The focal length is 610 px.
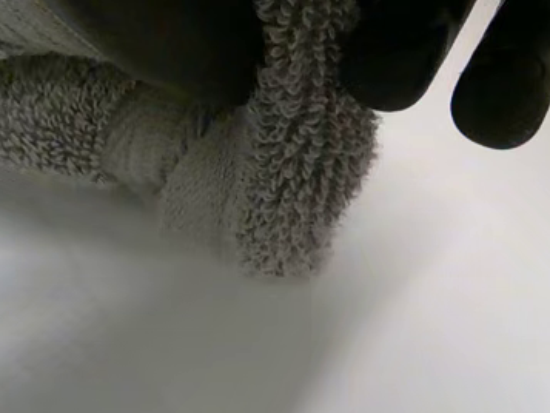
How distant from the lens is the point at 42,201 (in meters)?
0.185

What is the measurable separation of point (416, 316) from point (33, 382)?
0.141 m

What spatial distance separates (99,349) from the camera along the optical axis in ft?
0.550

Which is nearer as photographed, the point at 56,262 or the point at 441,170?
the point at 56,262

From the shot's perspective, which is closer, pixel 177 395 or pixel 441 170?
pixel 177 395

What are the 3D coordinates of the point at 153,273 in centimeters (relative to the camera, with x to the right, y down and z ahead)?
(-3.7, 2.0, 19.0)

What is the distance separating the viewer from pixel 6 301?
0.163 m

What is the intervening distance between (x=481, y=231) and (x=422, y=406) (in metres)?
0.113

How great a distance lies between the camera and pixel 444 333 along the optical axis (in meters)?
0.240

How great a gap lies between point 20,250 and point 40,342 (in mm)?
28

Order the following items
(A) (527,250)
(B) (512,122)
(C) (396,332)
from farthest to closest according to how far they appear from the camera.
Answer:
(A) (527,250)
(C) (396,332)
(B) (512,122)

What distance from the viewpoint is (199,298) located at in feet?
0.632

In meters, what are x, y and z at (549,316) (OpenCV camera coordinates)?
(0.128, 0.051, 0.282)

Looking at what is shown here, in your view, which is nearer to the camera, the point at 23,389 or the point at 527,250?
the point at 23,389

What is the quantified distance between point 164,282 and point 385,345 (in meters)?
0.084

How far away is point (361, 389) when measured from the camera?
0.669ft

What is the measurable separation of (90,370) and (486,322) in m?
0.164

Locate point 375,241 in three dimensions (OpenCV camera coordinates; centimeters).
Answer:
(4.2, 1.4, 25.3)

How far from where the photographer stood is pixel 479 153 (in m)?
0.350

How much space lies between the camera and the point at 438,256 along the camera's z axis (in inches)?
10.55

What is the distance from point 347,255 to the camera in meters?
0.240

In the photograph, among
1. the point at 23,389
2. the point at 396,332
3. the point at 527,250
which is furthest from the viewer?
the point at 527,250

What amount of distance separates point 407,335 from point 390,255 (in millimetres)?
37
